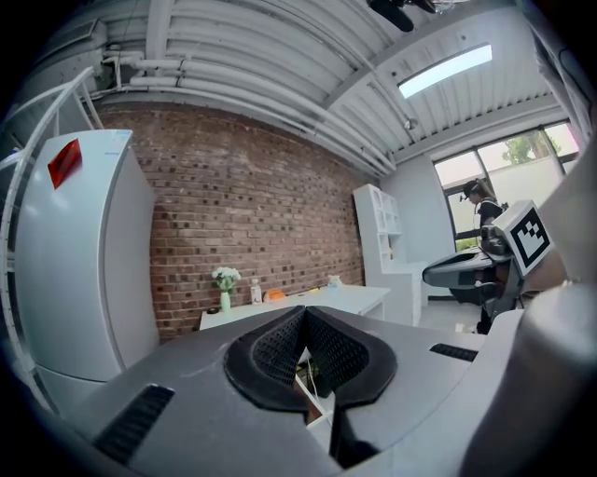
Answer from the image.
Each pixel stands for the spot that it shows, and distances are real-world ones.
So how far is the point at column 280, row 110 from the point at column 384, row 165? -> ~213.5 cm
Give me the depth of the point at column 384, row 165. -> ~229.0 cm
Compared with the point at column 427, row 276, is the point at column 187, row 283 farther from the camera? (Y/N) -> Y
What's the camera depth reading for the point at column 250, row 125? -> ~115.2 cm
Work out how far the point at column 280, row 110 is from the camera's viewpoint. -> ~109.6 cm
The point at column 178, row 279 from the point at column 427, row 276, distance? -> ~113.3 cm
